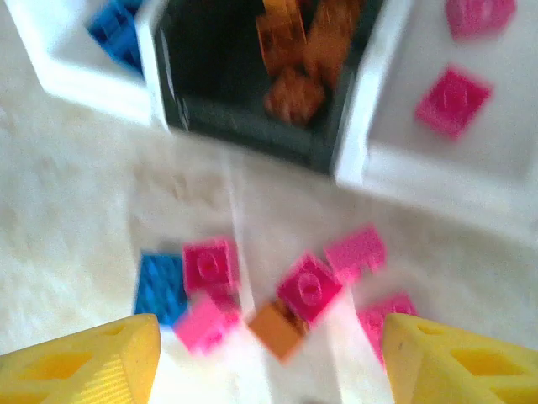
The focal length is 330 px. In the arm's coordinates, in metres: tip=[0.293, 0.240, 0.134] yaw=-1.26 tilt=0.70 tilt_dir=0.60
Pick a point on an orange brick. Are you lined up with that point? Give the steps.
Orange brick: pixel (277, 329)
Spot straight below the gripper: (312, 303)
Gap right in the picture ≈ -0.019 m
Gap up in the picture ≈ -0.014 m
Picture right, in the arm's axes = (cos(yaw), sin(yaw)) = (cos(-1.26), sin(-1.26)) = (0.306, -0.952)
Picture up, in the arm's axes = (-sin(yaw), cos(yaw)) = (0.952, 0.306)
Move = gap right * picture right + gap up * picture up = -0.019 * (0.306, -0.952) + (-0.014) * (0.952, 0.306) = (-0.019, 0.014) m
Target = tip + move = (0.293, 0.240) + (-0.019, 0.014) = (0.274, 0.254) m
Length of the move = sqrt((-0.019)^2 + 0.014^2) = 0.024 m
Lined up (within 0.02 m)? 0.024 >= 0.02, so no
